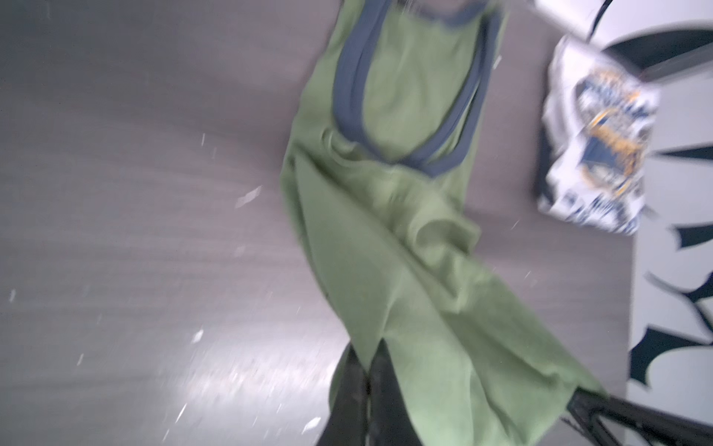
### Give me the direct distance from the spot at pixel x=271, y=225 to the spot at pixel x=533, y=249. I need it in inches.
14.6

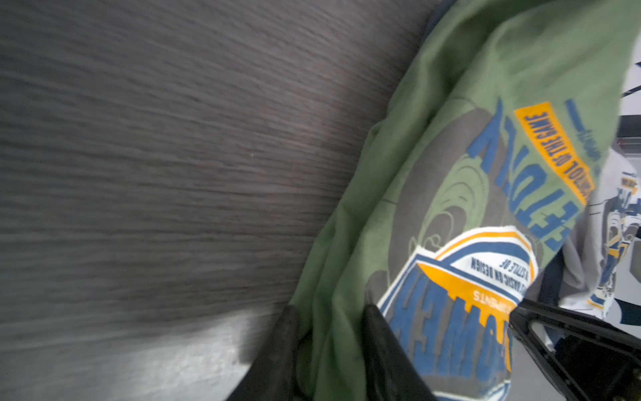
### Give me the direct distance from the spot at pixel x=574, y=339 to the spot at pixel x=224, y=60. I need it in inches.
10.4

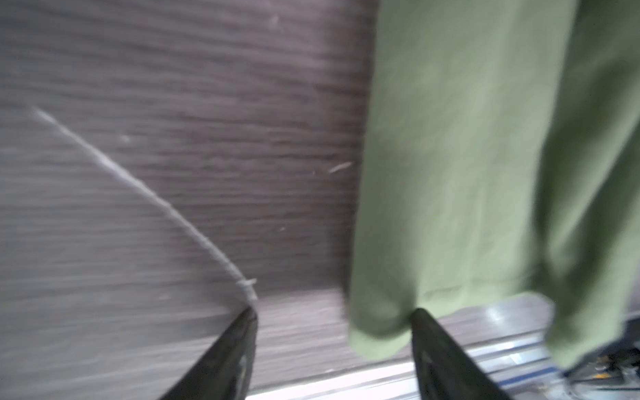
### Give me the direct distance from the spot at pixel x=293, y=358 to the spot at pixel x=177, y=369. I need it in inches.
2.0

